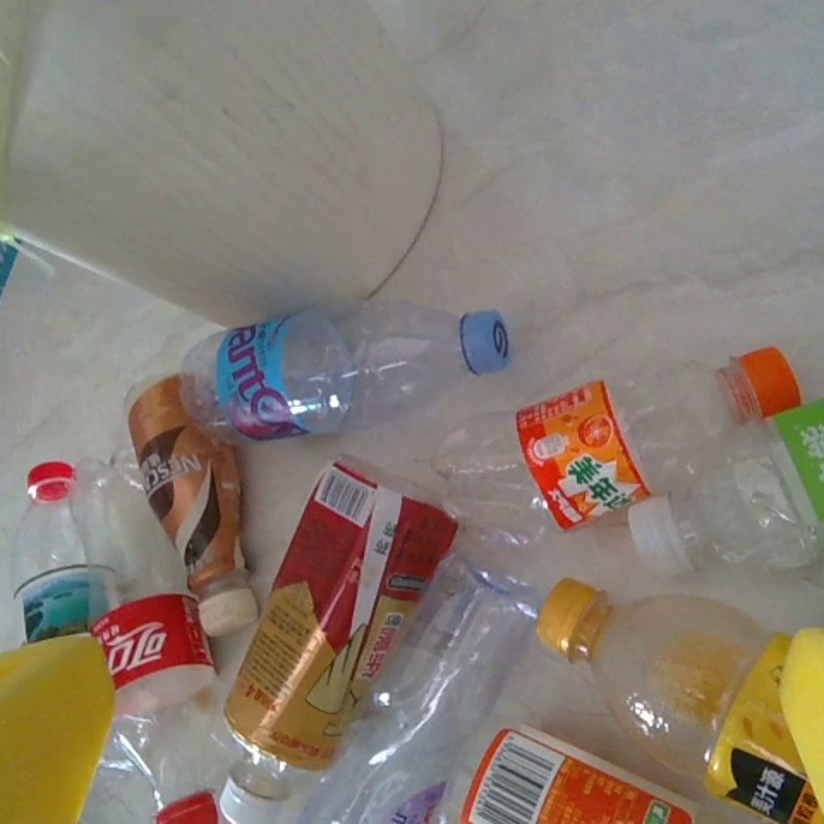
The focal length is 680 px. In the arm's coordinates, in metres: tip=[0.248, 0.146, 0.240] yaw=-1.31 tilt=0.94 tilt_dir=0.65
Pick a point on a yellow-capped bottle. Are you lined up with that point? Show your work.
Yellow-capped bottle: pixel (656, 670)
Going straight down, the gripper lands at: (676, 676)
Offset right in the image ≈ -0.008 m
Offset up in the image ≈ 0.002 m
Image right, in the arm's axes = (cos(yaw), sin(yaw)) = (cos(-1.31), sin(-1.31)) = (0.258, -0.966)
Image up, in the arm's axes = (-sin(yaw), cos(yaw)) = (0.966, 0.258)
Move = offset right × image right + offset up × image up = -0.008 × (0.258, -0.966) + 0.002 × (0.966, 0.258) = (0.000, 0.008) m
Goal = tip + move = (0.248, 0.146) + (0.000, 0.008) = (0.248, 0.154) m
Length of the move = √(0.000² + 0.008²) = 0.008 m
Lined up (within 0.02 m)? 0.008 < 0.02, so yes
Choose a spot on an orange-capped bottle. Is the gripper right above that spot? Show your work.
Orange-capped bottle: pixel (613, 450)
Going straight down, the gripper lands at: (676, 676)
Offset right in the image ≈ -0.012 m
Offset up in the image ≈ 0.086 m
Image right, in the arm's axes = (cos(yaw), sin(yaw)) = (cos(-1.31), sin(-1.31)) = (0.258, -0.966)
Image up, in the arm's axes = (-sin(yaw), cos(yaw)) = (0.966, 0.258)
Move = offset right × image right + offset up × image up = -0.012 × (0.258, -0.966) + 0.086 × (0.966, 0.258) = (0.080, 0.034) m
Goal = tip + move = (0.248, 0.146) + (0.080, 0.034) = (0.328, 0.180) m
Length of the move = √(0.080² + 0.034²) = 0.087 m
Lined up (within 0.02 m)? 0.087 ≥ 0.02, so no
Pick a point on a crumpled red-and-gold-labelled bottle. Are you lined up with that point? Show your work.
Crumpled red-and-gold-labelled bottle: pixel (335, 601)
Going straight down, the gripper lands at: (676, 676)
Offset right in the image ≈ -0.143 m
Offset up in the image ≈ 0.034 m
Image right, in the arm's axes = (cos(yaw), sin(yaw)) = (cos(-1.31), sin(-1.31)) = (0.258, -0.966)
Image up, in the arm's axes = (-sin(yaw), cos(yaw)) = (0.966, 0.258)
Move = offset right × image right + offset up × image up = -0.143 × (0.258, -0.966) + 0.034 × (0.966, 0.258) = (-0.004, 0.147) m
Goal = tip + move = (0.248, 0.146) + (-0.004, 0.147) = (0.244, 0.293) m
Length of the move = √((-0.004)² + 0.147²) = 0.147 m
Lined up (within 0.02 m)? 0.147 ≥ 0.02, so no
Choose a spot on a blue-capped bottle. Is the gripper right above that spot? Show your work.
Blue-capped bottle: pixel (342, 366)
Going straight down, the gripper lands at: (676, 676)
Offset right in the image ≈ -0.148 m
Offset up in the image ≈ 0.155 m
Image right, in the arm's axes = (cos(yaw), sin(yaw)) = (cos(-1.31), sin(-1.31)) = (0.258, -0.966)
Image up, in the arm's axes = (-sin(yaw), cos(yaw)) = (0.966, 0.258)
Move = offset right × image right + offset up × image up = -0.148 × (0.258, -0.966) + 0.155 × (0.966, 0.258) = (0.112, 0.183) m
Goal = tip + move = (0.248, 0.146) + (0.112, 0.183) = (0.360, 0.329) m
Length of the move = √(0.112² + 0.183²) = 0.215 m
Lined up (within 0.02 m)? 0.215 ≥ 0.02, so no
